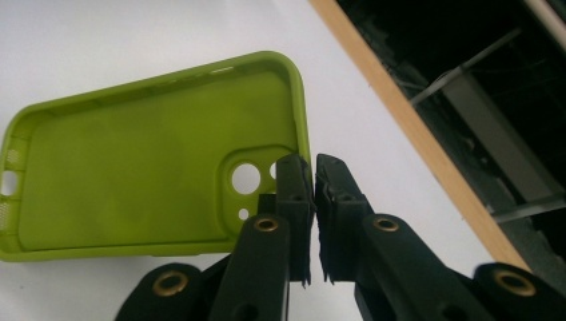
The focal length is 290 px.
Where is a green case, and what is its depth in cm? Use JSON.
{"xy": [124, 154], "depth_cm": 11.8}
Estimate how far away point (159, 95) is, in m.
0.118
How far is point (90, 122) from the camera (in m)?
0.132
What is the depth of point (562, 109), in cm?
134.0
